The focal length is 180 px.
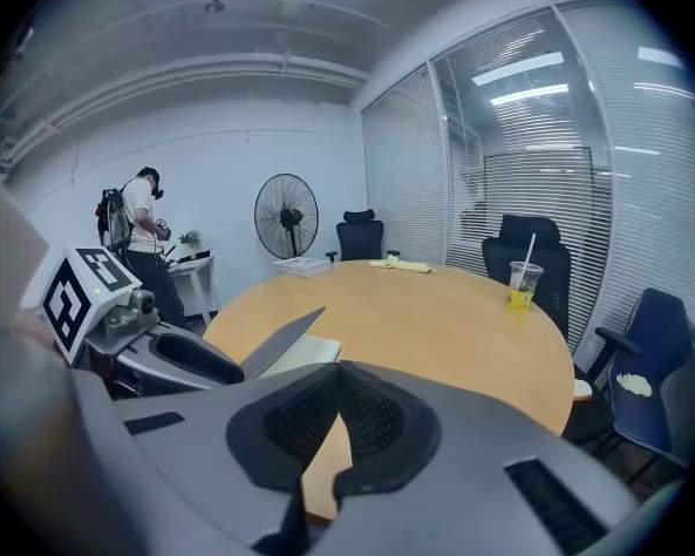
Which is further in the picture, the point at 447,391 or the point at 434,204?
the point at 434,204

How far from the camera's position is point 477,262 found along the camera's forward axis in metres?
1.114

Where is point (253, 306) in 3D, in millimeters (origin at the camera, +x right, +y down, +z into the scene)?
(-283, 89, 493)

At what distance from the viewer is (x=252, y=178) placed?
5.441ft

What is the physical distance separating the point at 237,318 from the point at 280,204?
52.82 inches

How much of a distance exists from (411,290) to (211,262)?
2.070m

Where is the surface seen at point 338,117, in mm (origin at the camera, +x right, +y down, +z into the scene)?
(-110, -2133, 1850)

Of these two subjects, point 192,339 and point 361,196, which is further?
point 361,196

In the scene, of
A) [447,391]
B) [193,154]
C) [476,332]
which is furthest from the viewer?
[193,154]

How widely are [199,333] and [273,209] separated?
5.072ft

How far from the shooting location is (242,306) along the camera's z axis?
1.614ft

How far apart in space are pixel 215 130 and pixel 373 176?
191.3 centimetres

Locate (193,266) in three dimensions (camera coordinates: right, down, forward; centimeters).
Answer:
(-131.7, -8.7, 121.9)

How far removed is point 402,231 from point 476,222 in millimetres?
727

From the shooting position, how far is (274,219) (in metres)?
1.504

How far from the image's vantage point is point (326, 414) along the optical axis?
0.086 m

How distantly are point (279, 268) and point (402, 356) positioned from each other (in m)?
0.721

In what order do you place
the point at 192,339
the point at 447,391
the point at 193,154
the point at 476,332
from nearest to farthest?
the point at 447,391 → the point at 192,339 → the point at 476,332 → the point at 193,154

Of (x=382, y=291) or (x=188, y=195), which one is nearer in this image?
(x=382, y=291)

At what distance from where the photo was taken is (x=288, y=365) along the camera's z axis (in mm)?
263

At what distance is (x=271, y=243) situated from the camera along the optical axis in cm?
155.0

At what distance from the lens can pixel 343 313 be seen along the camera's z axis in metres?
0.444

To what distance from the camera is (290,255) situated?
1.639 metres
